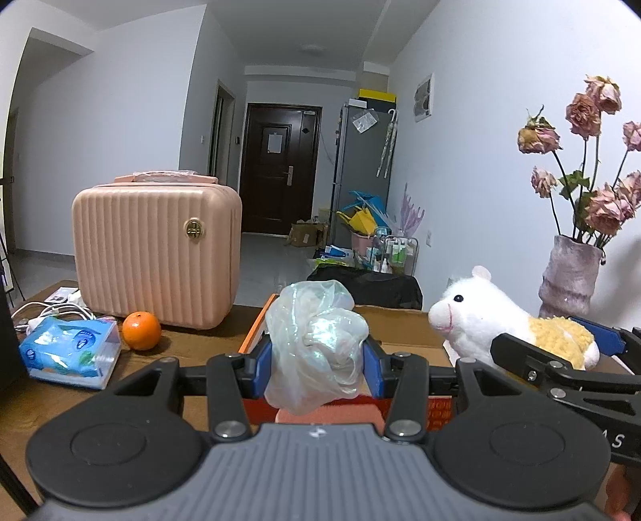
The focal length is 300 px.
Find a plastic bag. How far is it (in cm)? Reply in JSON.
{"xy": [317, 333], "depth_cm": 12.2}
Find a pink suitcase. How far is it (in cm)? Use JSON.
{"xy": [159, 247], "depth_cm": 40.7}
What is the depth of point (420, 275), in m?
1.92
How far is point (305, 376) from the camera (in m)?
0.12
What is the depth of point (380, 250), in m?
2.09
